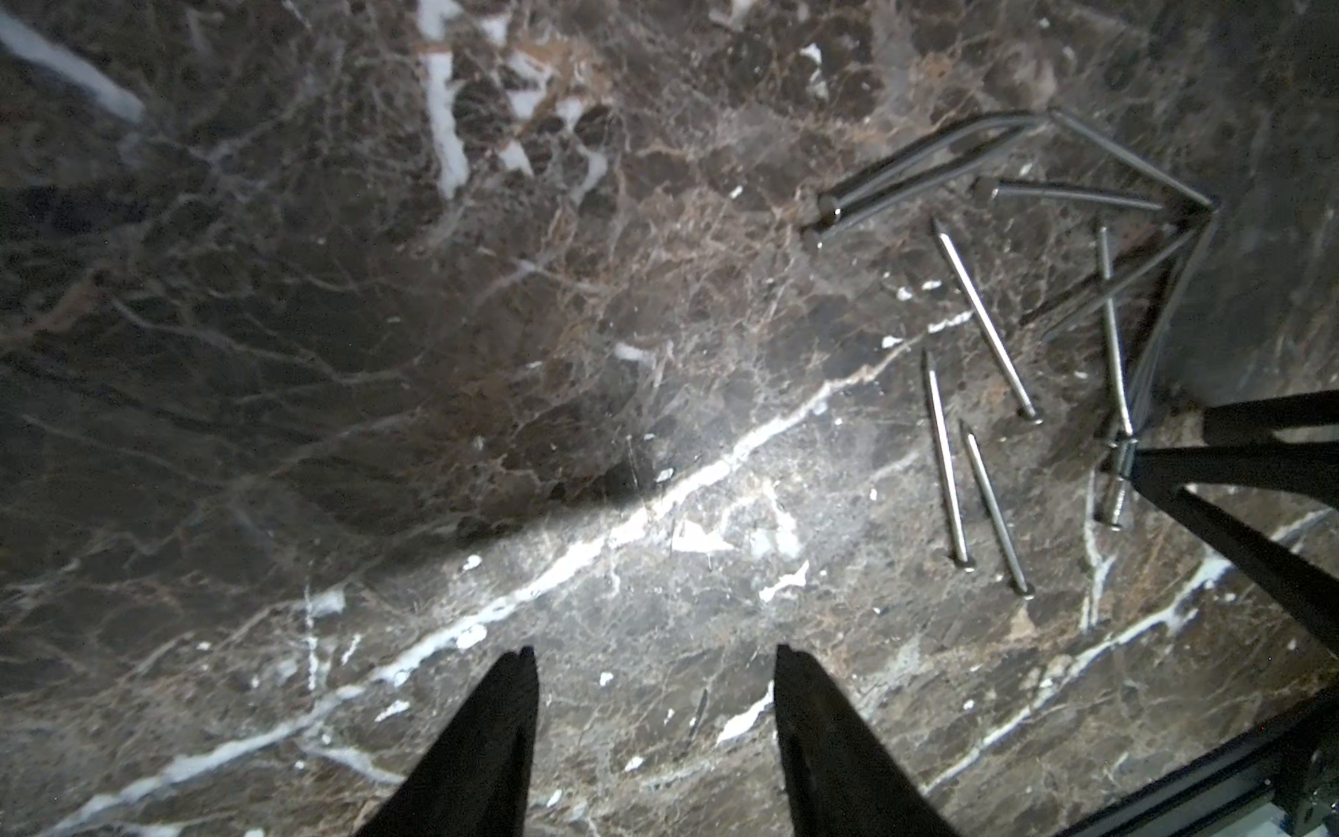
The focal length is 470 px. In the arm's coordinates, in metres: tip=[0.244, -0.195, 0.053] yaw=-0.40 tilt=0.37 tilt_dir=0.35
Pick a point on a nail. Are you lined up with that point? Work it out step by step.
Nail: at (1029, 413)
Spot straight below the gripper: (619, 564)
Offset right in the image ≈ 0.136 m
Offset up in the image ≈ 0.033 m
Image right, in the arm's axes = (cos(yaw), sin(yaw)) = (cos(-0.40), sin(-0.40)) = (0.921, -0.389)
Image up, in the arm's axes = (-sin(yaw), cos(yaw)) = (0.389, 0.921)
Move = offset right × image right + offset up × image up = 0.136 × (0.921, -0.389) + 0.033 × (0.389, 0.921) = (0.138, -0.023) m
Goal = tip + move = (0.244, -0.195) + (0.138, -0.023) = (0.382, -0.218) m
Distance to move = √(0.138² + (-0.023)²) = 0.140 m
Lined up (within 0.02 m)? 0.140 ≥ 0.02, so no
